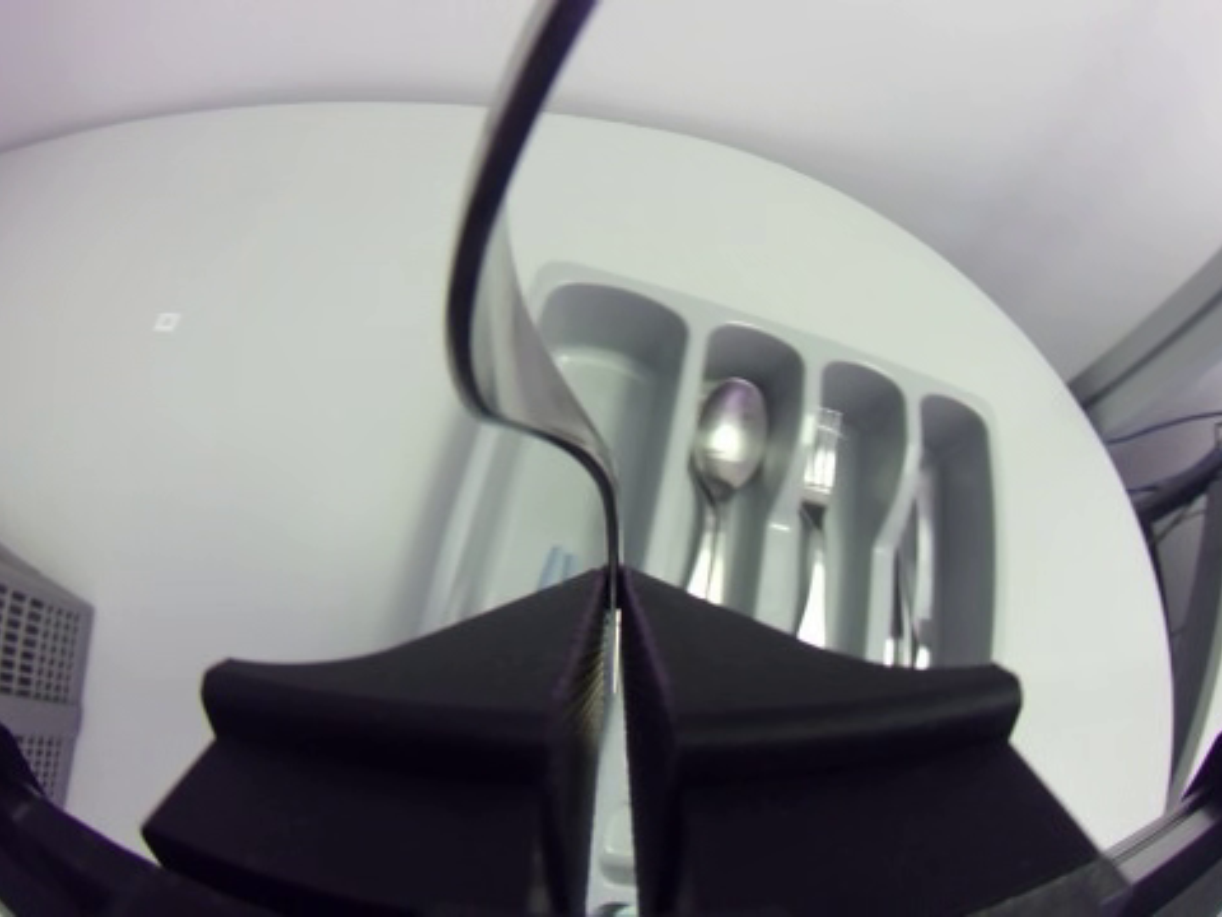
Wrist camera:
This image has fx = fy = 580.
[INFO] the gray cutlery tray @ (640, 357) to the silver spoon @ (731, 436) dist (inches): 2.8
